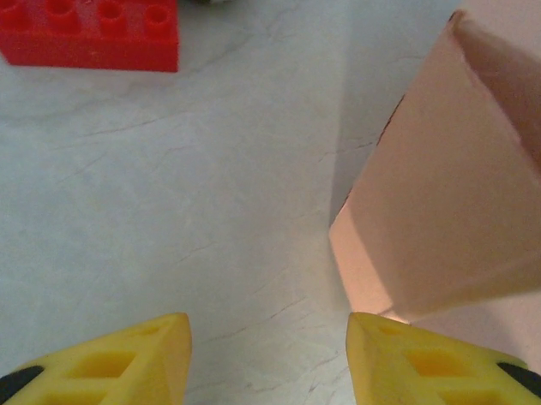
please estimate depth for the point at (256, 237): ~13.8 centimeters
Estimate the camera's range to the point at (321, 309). ~13.8 centimeters
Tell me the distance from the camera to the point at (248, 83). ~15.5 centimeters
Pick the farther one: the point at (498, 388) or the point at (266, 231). the point at (266, 231)
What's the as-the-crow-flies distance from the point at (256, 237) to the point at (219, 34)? ~9.7 centimeters
